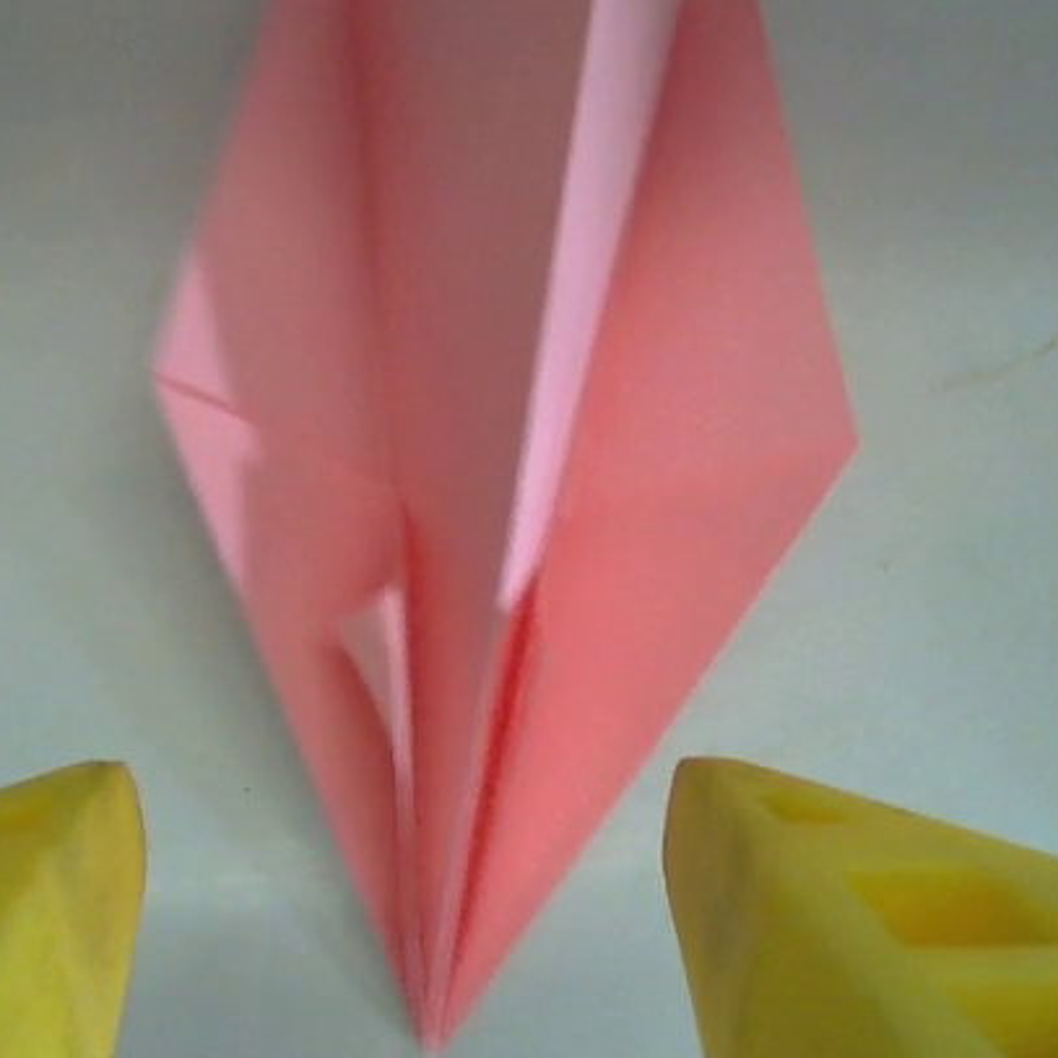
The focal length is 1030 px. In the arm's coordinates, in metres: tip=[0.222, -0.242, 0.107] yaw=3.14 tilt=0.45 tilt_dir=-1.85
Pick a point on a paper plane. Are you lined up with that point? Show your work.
Paper plane: pixel (516, 461)
Spot straight below the gripper: (345, 643)
Offset right in the image ≈ 0.027 m
Offset up in the image ≈ 0.029 m
Image right, in the arm's axes = (cos(yaw), sin(yaw)) = (cos(3.14), sin(3.14)) = (-1.000, 0.002)
Image up, in the arm's axes = (-sin(yaw), cos(yaw)) = (-0.002, -1.000)
Move = offset right × image right + offset up × image up = 0.027 × (-1.000, 0.002) + 0.029 × (-0.002, -1.000) = (-0.027, -0.029) m
Goal = tip + move = (0.222, -0.242) + (-0.027, -0.029) = (0.195, -0.271) m
Distance to move = √((-0.027)² + (-0.029)²) = 0.040 m
Lined up (within 0.02 m)? 0.040 ≥ 0.02, so no
